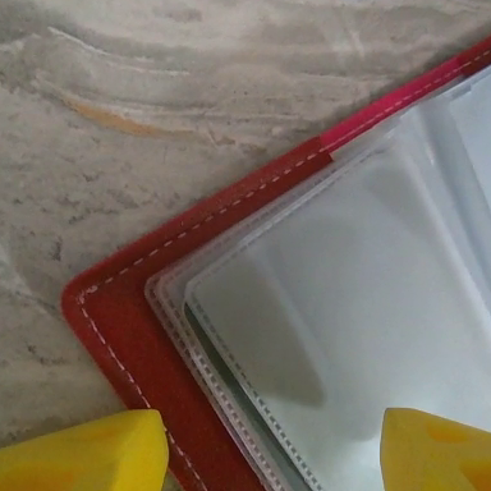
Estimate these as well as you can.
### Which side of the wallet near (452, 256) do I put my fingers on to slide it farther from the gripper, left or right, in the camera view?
left

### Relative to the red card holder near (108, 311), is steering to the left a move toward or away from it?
toward

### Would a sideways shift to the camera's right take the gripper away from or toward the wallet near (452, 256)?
toward

